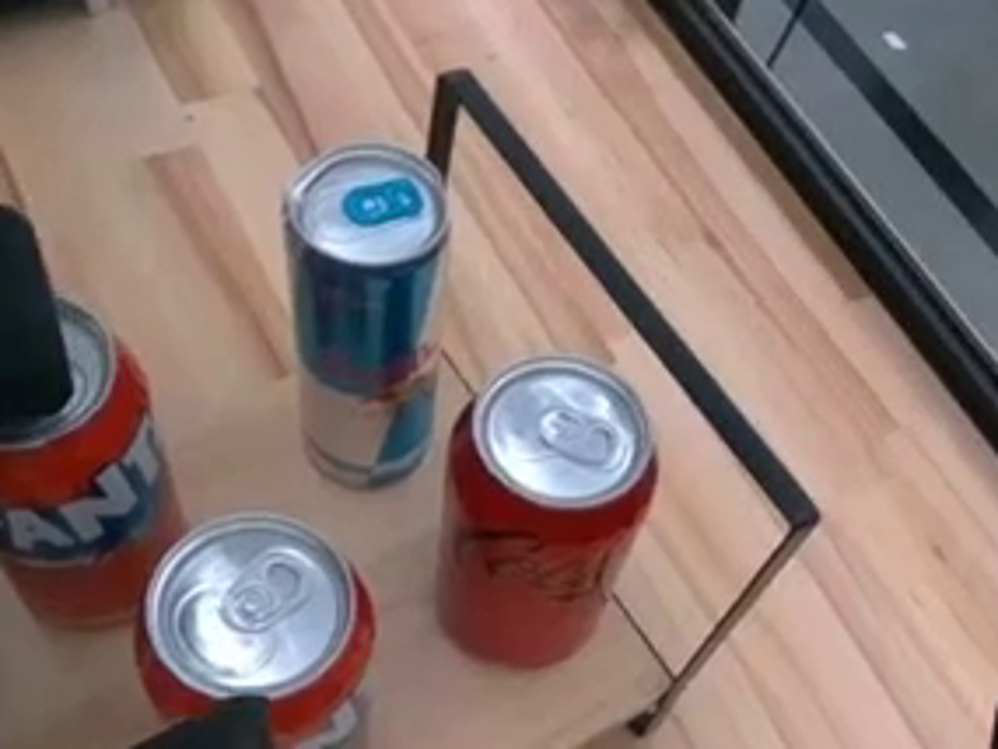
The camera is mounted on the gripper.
Question: I'm wondering whether the blue can is less wide than 6.4 cm. True or false?
Answer: True.

Question: Tell me: the shelf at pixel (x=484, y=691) or the blue can, which is nearer the camera?
Answer: blue can

